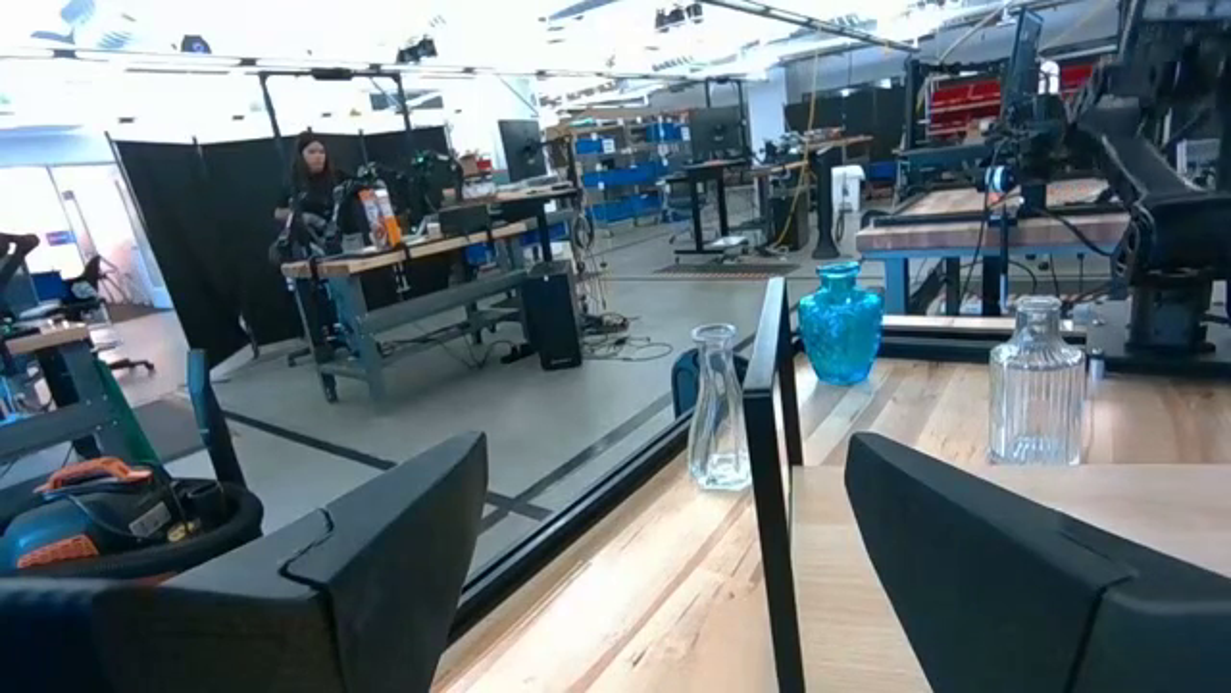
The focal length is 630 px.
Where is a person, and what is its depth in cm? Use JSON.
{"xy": [316, 183], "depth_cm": 335.8}
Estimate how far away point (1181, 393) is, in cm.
54.6
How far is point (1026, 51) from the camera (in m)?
1.851
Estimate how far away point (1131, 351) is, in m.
0.607
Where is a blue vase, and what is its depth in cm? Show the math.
Location: (839, 322)
Opposite edges: (840, 262), (840, 385)
Span in pixels = 385 - 262 = 123 px
Physical span ~ 13.6 cm
Depth = focal length * physical span / span in pixels = 630 * 13.6 / 123 = 69.7 cm
